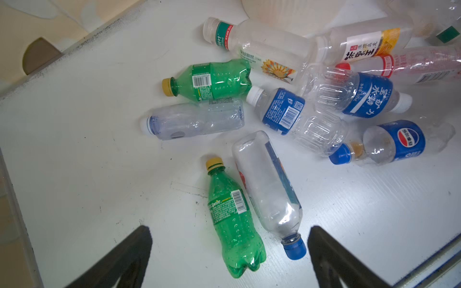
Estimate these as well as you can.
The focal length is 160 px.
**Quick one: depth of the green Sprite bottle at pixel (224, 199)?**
Its depth is about 236 millimeters.

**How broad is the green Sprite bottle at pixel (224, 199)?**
Probably around 58 millimeters.

